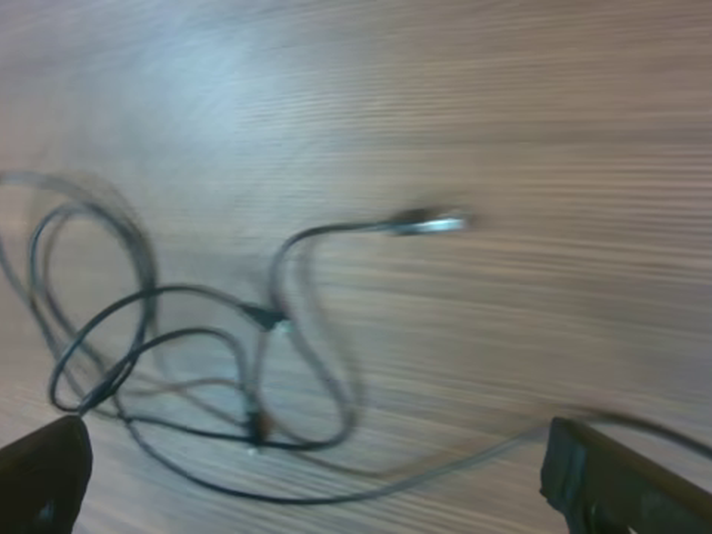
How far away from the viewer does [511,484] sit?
23.7 centimetres

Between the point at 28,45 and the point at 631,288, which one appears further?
the point at 28,45

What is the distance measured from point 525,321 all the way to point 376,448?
106 millimetres

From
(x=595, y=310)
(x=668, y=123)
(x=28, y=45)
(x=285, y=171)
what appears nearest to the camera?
(x=668, y=123)

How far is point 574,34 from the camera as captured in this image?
181mm

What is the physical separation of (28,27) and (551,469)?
338 mm

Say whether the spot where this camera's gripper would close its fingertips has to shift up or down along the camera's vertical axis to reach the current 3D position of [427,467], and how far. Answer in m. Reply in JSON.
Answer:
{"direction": "down", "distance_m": 0.069}

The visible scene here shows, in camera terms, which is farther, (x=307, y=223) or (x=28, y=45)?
(x=28, y=45)

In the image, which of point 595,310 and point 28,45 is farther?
point 28,45

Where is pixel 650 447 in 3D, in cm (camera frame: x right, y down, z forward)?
(12.4, 7.6, 21.0)

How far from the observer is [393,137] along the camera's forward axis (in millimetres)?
213

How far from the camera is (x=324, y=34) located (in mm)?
212

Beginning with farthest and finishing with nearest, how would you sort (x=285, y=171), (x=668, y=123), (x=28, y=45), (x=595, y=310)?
(x=28, y=45)
(x=285, y=171)
(x=595, y=310)
(x=668, y=123)

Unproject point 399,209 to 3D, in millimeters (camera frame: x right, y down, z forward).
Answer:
(19, -26, 220)

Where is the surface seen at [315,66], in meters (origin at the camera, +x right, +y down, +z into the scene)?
(-0.019, -0.091, 0.216)

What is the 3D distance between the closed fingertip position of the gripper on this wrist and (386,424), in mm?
166

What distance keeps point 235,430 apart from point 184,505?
8.5 centimetres

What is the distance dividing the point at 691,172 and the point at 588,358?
0.082m

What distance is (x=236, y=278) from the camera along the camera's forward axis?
0.856ft

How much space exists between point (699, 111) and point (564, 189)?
0.161 feet

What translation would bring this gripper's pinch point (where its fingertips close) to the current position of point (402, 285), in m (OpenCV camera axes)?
(0.028, -0.026, 0.134)

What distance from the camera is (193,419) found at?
300 mm

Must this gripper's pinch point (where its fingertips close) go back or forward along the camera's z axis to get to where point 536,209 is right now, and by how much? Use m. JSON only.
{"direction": "forward", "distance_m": 0.107}

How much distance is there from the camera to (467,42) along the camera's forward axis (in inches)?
7.62

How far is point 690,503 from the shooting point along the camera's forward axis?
0.213 feet

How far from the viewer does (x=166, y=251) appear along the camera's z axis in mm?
273

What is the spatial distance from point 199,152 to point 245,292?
7.9 cm
